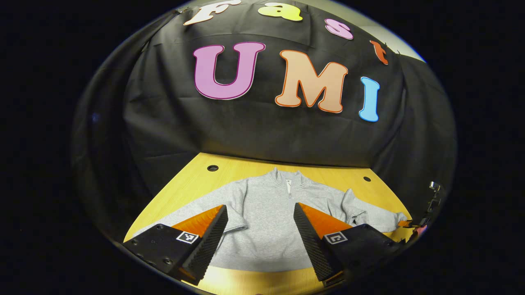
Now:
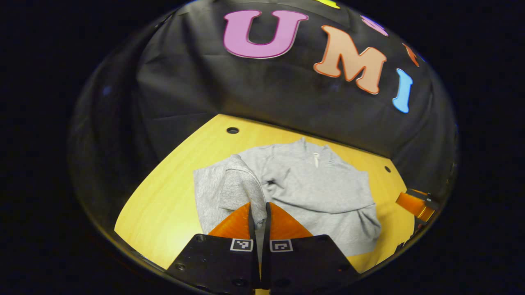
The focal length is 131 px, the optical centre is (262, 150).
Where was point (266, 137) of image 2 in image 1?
[242, 171]
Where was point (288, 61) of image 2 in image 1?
[252, 98]
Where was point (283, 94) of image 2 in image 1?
[252, 130]
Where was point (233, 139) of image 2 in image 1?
[213, 176]
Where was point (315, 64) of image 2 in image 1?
[276, 98]
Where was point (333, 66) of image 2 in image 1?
[293, 95]
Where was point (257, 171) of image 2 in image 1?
[234, 201]
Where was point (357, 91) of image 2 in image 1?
[321, 114]
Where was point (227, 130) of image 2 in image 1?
[208, 168]
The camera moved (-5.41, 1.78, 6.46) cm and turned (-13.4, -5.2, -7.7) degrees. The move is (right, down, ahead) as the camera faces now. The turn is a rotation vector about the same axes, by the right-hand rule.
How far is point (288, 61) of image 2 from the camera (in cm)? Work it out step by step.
Same point in image 1: (252, 98)
Lens distortion: too large to triangulate
Depth by eye ≈ 35.7 cm
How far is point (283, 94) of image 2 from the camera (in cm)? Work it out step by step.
Same point in image 1: (252, 130)
Lens distortion: too large to triangulate
Depth by eye ≈ 46.3 cm
